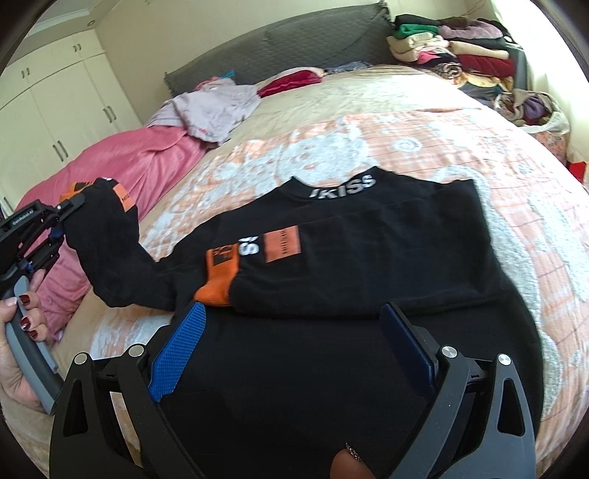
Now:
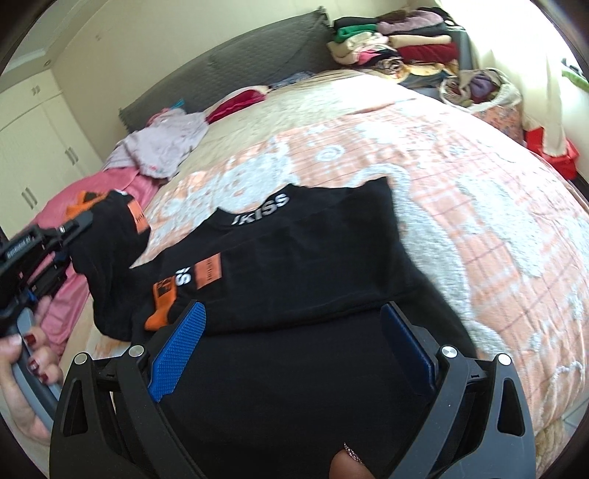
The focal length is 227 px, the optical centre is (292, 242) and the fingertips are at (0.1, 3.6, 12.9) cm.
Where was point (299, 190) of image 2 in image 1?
[387, 175]
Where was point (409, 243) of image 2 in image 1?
[495, 249]
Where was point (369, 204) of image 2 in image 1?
[460, 203]
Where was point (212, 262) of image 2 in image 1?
[288, 234]
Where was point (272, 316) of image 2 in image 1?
[367, 303]
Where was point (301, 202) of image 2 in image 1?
[389, 188]
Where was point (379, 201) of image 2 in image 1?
[471, 202]
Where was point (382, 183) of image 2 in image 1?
[470, 185]
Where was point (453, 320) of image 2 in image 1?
[532, 326]
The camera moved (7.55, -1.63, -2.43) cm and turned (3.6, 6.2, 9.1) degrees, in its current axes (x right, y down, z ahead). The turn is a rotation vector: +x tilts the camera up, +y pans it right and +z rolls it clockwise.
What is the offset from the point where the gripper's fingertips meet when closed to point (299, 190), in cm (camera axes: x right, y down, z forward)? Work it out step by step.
In image 1: (387, 175)
Lens distortion: too large to triangulate
Depth ≈ 33.3 cm
Right of the camera = (x − centre x) × depth / focal length = (299 − 292) × 33.3 / 227 = 1.0 cm
Down from the camera = (y − centre y) × depth / focal length = (190 − 242) × 33.3 / 227 = -7.6 cm
From the fingertips = (right, down, depth) − fingertips = (1.0, -7.6, 33.3) − (0.1, 3.6, 12.9) = (0.9, -11.2, 20.4) cm
Between the fingers? no
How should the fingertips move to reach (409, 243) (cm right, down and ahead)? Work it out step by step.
In image 1: (495, 249)
Lens distortion: too large to triangulate
Depth ≈ 22.5 cm
Right of the camera ≈ 12.7 cm
Down from the camera ≈ 0.2 cm
From the fingertips = (right, down, depth) − fingertips = (12.7, 0.2, 22.5) − (0.1, 3.6, 12.9) = (12.6, -3.4, 9.6) cm
Between the fingers? no
